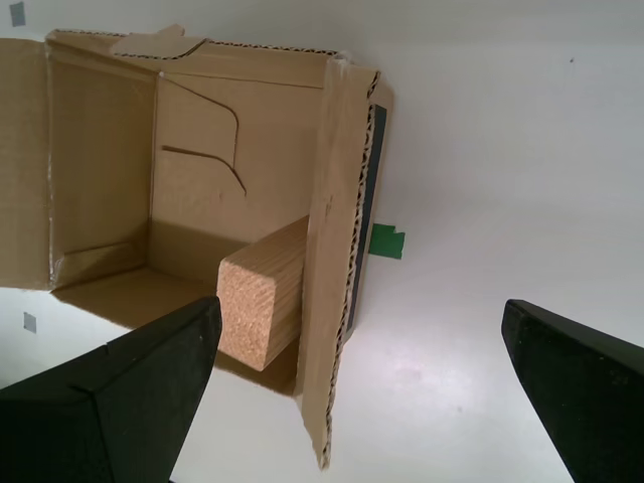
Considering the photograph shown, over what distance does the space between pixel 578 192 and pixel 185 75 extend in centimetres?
33.7

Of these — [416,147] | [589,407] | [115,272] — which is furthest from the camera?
[115,272]

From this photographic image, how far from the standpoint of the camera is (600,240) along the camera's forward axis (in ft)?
0.85

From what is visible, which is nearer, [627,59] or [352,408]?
[627,59]

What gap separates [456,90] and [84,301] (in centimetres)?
33.5

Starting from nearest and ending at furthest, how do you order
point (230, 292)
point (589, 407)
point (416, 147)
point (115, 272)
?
1. point (589, 407)
2. point (230, 292)
3. point (416, 147)
4. point (115, 272)

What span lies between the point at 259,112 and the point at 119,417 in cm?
30.8

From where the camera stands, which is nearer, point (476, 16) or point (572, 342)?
point (572, 342)

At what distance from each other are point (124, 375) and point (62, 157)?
0.31 metres

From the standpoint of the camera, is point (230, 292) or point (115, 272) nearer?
point (230, 292)

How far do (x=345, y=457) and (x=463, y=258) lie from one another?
0.22m

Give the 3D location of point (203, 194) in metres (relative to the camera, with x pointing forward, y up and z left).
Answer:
(0.369, 0.047, 0.118)

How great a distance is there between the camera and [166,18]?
1.194 ft

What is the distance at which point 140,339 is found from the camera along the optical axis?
0.08 meters

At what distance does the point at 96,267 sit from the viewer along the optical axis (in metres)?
0.35

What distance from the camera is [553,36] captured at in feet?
0.82

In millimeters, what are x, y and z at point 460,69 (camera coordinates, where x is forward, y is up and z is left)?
(275, 123, -93)

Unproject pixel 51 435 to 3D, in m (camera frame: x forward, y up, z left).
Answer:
(0.050, -0.024, 0.035)

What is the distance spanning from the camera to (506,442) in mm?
308

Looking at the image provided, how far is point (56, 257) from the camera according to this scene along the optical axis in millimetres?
320

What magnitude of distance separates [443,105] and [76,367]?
0.28 metres

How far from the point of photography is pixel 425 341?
0.32 meters

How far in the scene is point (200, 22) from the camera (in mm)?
350
